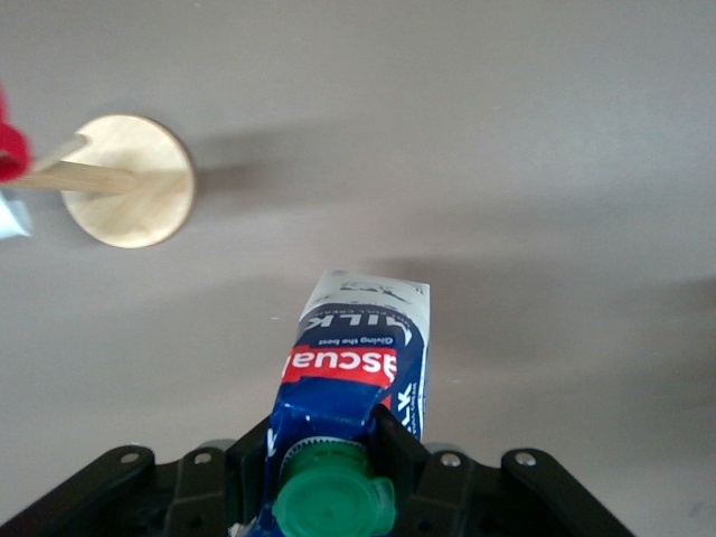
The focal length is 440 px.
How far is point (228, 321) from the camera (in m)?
0.440
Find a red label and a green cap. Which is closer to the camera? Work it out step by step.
Red label: pixel (359, 364), depth ≈ 14.6 cm
Green cap: pixel (331, 497), depth ≈ 11.5 cm
Compare the depths: 11.5 < 14.6
Answer: green cap
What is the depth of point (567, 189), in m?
0.420
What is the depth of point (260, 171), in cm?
41.7
